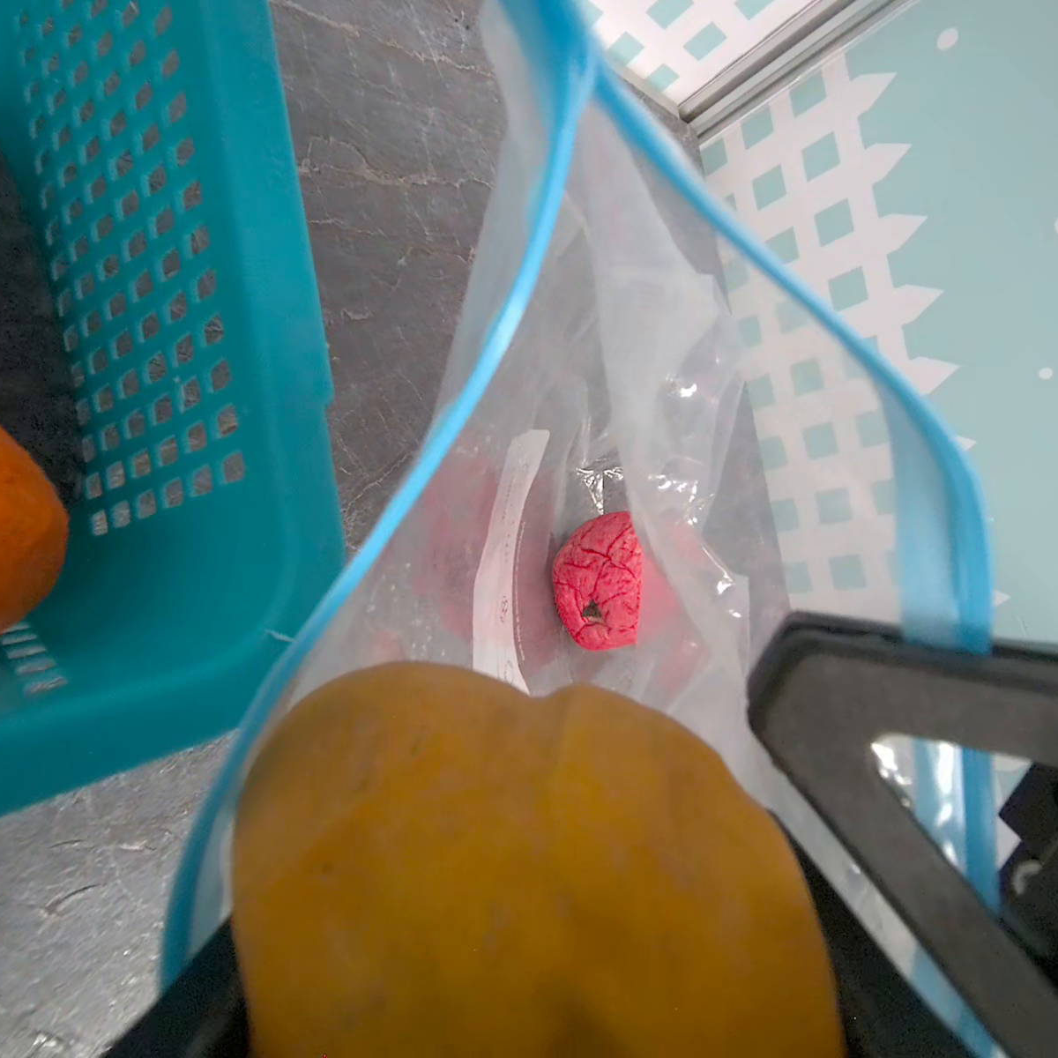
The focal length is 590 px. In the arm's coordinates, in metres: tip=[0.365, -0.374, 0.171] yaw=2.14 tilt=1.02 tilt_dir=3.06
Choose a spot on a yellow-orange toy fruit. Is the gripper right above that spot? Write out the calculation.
Yellow-orange toy fruit: pixel (516, 879)
Where the gripper would land: (530, 852)
Error right in the picture ≈ -0.026 m
Error up in the picture ≈ 0.006 m (measured parallel to the ground, though from here the point appears below the landing spot)
Picture right, in the arm's axes = (cos(yaw), sin(yaw)) = (cos(2.14), sin(2.14)) = (-0.539, 0.842)
Picture up, in the arm's axes = (-sin(yaw), cos(yaw)) = (-0.842, -0.539)
Move = error right × picture right + error up × picture up = -0.026 × (-0.539, 0.842) + 0.006 × (-0.842, -0.539) = (0.009, -0.025) m
New position = tip + move = (0.365, -0.374) + (0.009, -0.025) = (0.374, -0.399) m
Distance to move = √(0.009² + (-0.025)²) = 0.027 m
Lined up (within 0.02 m)? 0.027 ≥ 0.02, so no
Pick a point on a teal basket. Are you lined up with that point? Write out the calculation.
Teal basket: pixel (133, 93)
Where the gripper would land: (530, 852)
Error right in the picture ≈ -0.062 m
Error up in the picture ≈ 0.165 m
Picture right, in the arm's axes = (cos(yaw), sin(yaw)) = (cos(2.14), sin(2.14)) = (-0.539, 0.842)
Picture up, in the arm's axes = (-sin(yaw), cos(yaw)) = (-0.842, -0.539)
Move = error right × picture right + error up × picture up = -0.062 × (-0.539, 0.842) + 0.165 × (-0.842, -0.539) = (-0.106, -0.141) m
New position = tip + move = (0.365, -0.374) + (-0.106, -0.141) = (0.259, -0.515) m
Distance to move = √((-0.106)² + (-0.141)²) = 0.176 m
Lined up (within 0.02 m)? 0.176 ≥ 0.02, so no
